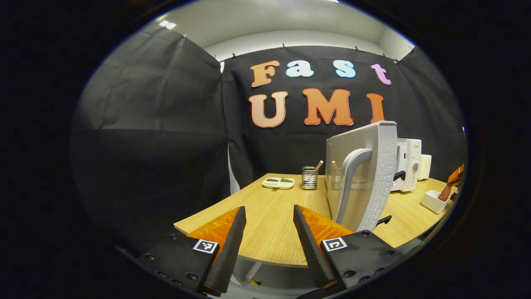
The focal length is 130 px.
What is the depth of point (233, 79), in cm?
106.7
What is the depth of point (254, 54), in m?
1.012
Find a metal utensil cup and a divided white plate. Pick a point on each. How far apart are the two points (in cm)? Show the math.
Metal utensil cup: pixel (309, 178), depth ≈ 58.9 cm
Divided white plate: pixel (278, 182), depth ≈ 66.5 cm
Difference in the image plane ≈ 14.1 cm
Depth difference = 66.5 - 58.9 = 7.6 cm
Distance = sqrt(difference in the image plane^2 + depth difference^2) = sqrt(14.1^2 + 7.6^2) = 16.0 cm
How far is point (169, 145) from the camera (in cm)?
58.6
